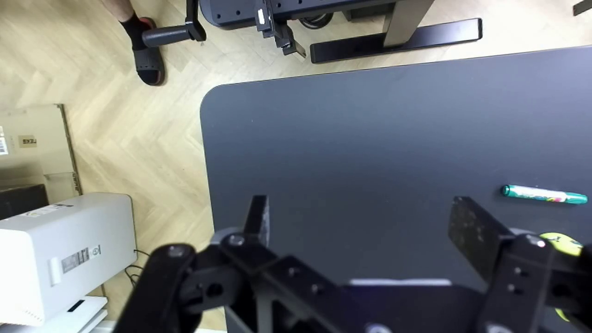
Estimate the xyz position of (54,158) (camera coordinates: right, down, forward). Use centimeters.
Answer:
(-114.1, -4.5, 159.7)

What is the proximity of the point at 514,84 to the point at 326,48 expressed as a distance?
0.820 m

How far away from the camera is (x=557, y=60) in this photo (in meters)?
0.520

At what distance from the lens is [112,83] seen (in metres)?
1.482

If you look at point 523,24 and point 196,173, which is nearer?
point 523,24

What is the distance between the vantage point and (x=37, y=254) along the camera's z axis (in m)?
1.111

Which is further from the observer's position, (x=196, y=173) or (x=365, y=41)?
(x=196, y=173)

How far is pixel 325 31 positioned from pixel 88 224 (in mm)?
1172

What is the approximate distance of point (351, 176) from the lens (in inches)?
24.21

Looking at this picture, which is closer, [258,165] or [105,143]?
[258,165]

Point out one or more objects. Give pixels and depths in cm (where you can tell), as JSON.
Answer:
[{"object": "white machine", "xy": [83, 250], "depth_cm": 129.1}, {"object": "cup", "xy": [562, 243]}]

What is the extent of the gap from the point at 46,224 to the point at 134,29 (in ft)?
2.520

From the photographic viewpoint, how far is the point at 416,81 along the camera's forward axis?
56.4cm

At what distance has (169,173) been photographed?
150.2 centimetres

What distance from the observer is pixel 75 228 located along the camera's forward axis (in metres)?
1.261

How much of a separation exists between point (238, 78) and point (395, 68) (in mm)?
926

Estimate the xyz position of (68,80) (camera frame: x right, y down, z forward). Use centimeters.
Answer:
(-102.4, -39.5, 152.0)

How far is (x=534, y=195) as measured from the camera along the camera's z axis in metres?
0.541
